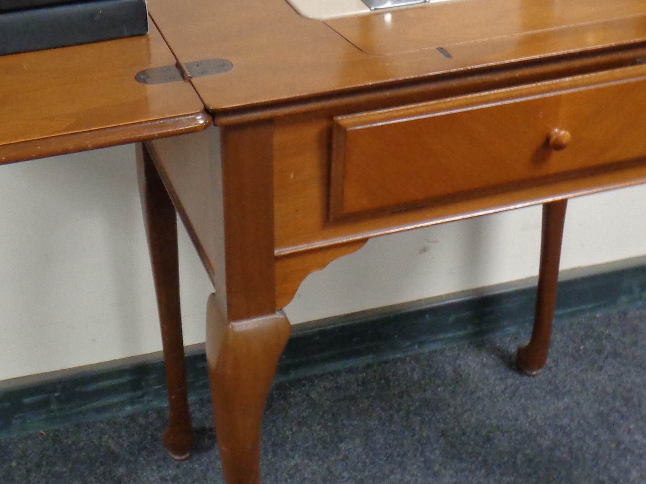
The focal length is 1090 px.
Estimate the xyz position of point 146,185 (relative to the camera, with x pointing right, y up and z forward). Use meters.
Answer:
(-0.26, 0.08, 1.55)

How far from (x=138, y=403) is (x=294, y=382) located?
0.92 ft

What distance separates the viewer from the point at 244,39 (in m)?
1.14

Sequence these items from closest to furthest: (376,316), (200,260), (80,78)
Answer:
(80,78), (200,260), (376,316)

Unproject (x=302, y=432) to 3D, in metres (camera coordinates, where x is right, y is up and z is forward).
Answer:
(-0.04, -0.32, 1.86)

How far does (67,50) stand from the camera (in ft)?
3.64

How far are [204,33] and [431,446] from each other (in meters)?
0.94

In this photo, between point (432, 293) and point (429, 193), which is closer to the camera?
point (429, 193)

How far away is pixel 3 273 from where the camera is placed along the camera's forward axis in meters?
1.71

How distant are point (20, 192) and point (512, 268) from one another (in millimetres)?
918

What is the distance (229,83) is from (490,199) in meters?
0.33

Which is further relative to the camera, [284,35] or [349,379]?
[349,379]

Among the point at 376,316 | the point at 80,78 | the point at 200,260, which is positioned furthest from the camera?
the point at 376,316

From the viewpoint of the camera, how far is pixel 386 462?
1808mm

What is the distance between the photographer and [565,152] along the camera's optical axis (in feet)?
3.89

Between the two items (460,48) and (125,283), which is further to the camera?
(125,283)

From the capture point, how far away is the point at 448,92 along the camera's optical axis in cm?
109

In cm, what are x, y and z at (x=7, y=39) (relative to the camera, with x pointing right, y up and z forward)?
(-32, 21, 109)

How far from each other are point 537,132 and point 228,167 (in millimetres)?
336

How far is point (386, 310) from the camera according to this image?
1.99 m

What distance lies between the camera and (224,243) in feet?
3.62

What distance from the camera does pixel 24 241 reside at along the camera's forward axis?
1692mm

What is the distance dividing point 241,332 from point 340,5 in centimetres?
38
